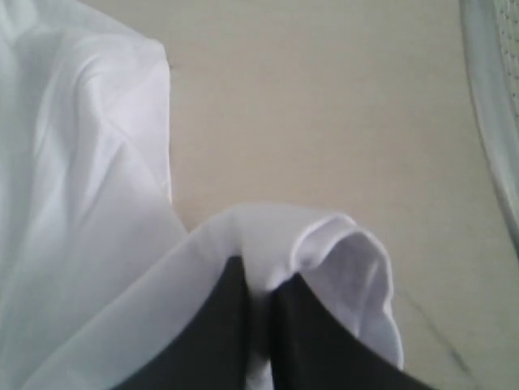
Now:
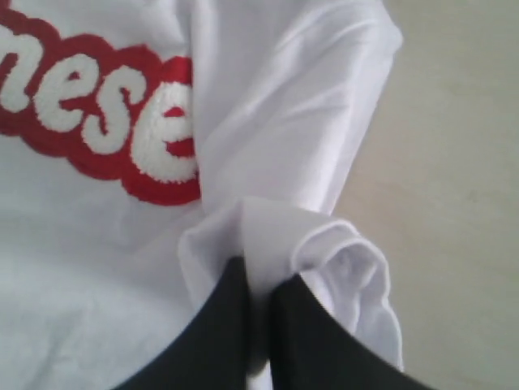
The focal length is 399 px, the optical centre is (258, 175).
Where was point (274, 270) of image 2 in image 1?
moved
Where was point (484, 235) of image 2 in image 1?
hidden
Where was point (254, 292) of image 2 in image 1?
on the gripper
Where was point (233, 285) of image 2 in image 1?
on the gripper
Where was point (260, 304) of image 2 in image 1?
on the gripper
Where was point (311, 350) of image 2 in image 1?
on the gripper
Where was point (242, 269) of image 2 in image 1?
on the gripper
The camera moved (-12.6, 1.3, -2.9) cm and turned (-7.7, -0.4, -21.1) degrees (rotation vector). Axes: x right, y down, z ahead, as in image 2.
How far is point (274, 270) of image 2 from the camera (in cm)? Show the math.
Same point in image 1: it moved, so can't triangulate
Depth ~ 10.4 cm
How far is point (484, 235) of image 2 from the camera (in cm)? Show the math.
Same point in image 1: hidden, so can't triangulate
Depth ~ 18.2 cm
